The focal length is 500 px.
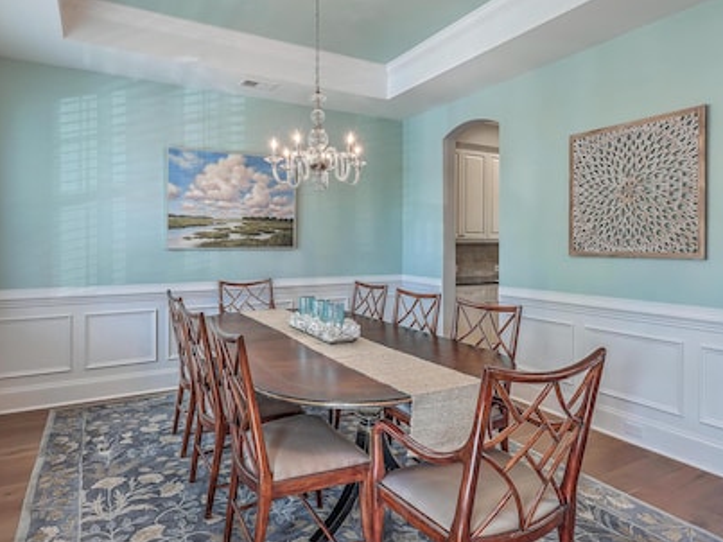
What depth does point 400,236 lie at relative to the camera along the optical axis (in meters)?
5.52

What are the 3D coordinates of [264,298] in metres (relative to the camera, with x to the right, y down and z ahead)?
(-0.90, 0.25, 4.69)

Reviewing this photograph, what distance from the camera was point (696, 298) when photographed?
9.81 feet

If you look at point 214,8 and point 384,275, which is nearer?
point 214,8

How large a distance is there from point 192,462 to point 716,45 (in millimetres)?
3657

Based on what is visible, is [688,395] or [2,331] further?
[2,331]

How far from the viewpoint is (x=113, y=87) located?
4.02 meters

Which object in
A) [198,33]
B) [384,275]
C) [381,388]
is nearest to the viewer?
[381,388]

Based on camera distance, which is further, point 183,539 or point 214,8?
point 214,8

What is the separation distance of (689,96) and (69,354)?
4647 millimetres

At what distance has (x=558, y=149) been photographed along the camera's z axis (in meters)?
3.72

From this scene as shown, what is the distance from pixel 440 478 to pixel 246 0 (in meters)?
3.15

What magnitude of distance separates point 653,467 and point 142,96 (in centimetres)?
451

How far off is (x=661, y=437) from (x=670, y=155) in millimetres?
1722

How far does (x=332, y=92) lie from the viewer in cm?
438

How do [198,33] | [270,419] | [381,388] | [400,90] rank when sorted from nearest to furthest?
1. [381,388]
2. [270,419]
3. [198,33]
4. [400,90]

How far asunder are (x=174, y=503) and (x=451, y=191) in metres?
3.64

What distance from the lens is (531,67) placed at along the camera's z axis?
12.4 ft

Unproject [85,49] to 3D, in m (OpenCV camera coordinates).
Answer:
(-1.94, -1.56, 3.45)

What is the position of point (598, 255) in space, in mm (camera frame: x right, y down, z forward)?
(1618, -112, 3477)

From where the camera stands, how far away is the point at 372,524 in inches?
73.2

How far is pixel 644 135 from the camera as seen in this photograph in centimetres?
315

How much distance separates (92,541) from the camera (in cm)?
219
